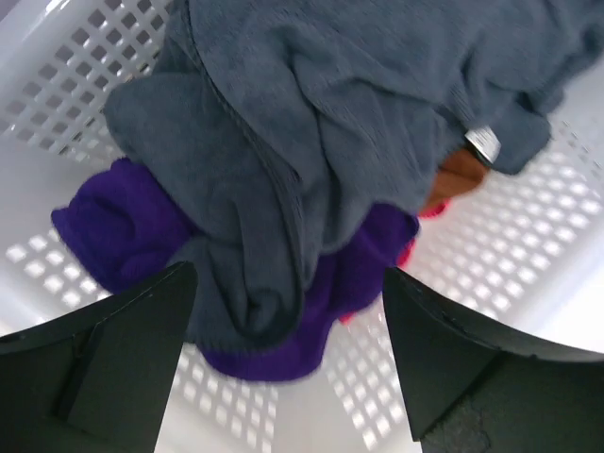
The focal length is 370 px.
### I need to know if the spot at (411, 81) is closer than 0.4 meters to the camera. Return a boolean.
True

### I need to know if the spot at (24, 125) is closer than 0.075 meters to the camera. Return a boolean.
False

### I need to know if the spot at (226, 185) is closer than 0.3 meters to the camera. Return a boolean.
True

### I need to know if the spot at (64, 362) is closer than 0.03 meters to the camera. Return a boolean.
False

### I need to know if the spot at (87, 392) is closer than 0.1 meters to the camera. Return a boolean.
True

### I need to know if the spot at (363, 192) is closer than 0.08 meters to the camera. Return a boolean.
False

